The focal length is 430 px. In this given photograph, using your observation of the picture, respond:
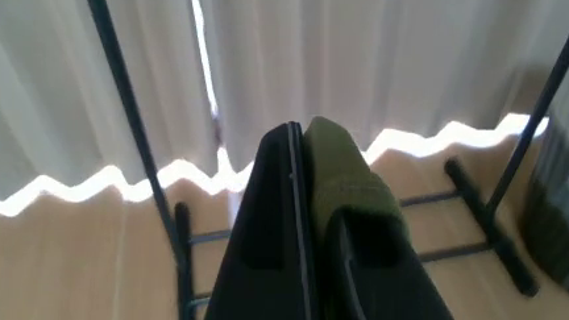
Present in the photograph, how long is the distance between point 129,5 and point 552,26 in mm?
962

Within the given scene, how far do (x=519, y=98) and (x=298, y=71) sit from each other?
64.4 cm

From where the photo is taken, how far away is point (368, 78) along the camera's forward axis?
3.369 ft

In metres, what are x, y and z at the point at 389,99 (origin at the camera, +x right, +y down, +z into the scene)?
(0.264, -0.156, 1.106)

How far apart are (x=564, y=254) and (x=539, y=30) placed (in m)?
0.519

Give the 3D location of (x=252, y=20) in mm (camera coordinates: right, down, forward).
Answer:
(-71, -298, 909)

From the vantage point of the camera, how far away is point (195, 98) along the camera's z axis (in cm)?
99.0

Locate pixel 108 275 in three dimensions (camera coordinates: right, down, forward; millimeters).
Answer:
(-427, 280, 1026)

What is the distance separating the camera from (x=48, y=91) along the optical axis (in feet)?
3.089

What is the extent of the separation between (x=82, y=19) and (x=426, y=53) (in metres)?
0.751

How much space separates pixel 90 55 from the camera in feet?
2.834

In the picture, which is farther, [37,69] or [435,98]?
[435,98]

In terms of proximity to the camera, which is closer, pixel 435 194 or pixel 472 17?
pixel 472 17

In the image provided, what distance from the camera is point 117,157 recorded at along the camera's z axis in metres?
1.080

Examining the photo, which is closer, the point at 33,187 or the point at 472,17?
the point at 472,17

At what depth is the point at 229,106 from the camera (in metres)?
1.030

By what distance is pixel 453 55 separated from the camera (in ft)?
3.383

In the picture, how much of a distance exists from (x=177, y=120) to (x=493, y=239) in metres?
0.814

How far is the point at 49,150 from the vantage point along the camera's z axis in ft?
3.481

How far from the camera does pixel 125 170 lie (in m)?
1.115

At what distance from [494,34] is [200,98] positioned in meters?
0.699
